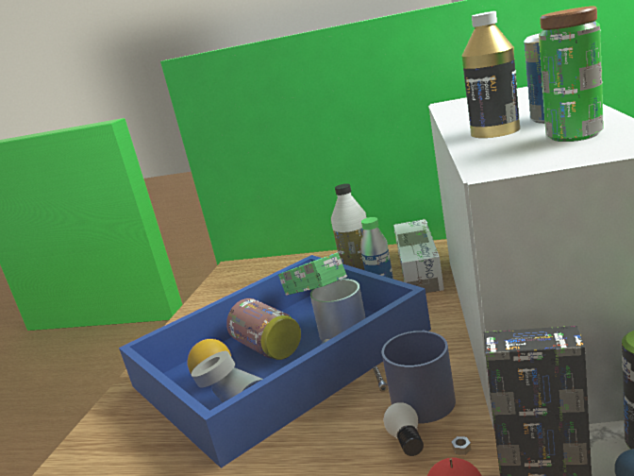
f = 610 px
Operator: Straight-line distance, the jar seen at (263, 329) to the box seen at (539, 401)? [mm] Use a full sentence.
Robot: The 3D distance between the jar seen at (263, 329) and the box seen at (539, 401) comes to 479 millimeters.
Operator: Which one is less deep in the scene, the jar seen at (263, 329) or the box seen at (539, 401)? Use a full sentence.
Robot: From the camera's viewpoint, the closer of the jar seen at (263, 329) and the box seen at (539, 401) is the box.
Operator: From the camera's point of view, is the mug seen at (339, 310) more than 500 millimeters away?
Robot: Yes.
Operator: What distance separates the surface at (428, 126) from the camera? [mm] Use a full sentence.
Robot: From the lens, the surface at (428, 126) is about 1244 millimeters away.
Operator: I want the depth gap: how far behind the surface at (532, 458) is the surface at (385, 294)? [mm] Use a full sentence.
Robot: Along the viewing axis, the surface at (385, 294) lies beyond the surface at (532, 458) by 409 millimeters.
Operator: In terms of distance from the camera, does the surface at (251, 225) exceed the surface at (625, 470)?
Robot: Yes.
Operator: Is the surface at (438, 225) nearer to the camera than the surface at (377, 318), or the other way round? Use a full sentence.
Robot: Of the surface at (377, 318) and the surface at (438, 225), the one in front from the camera's view is the surface at (377, 318).
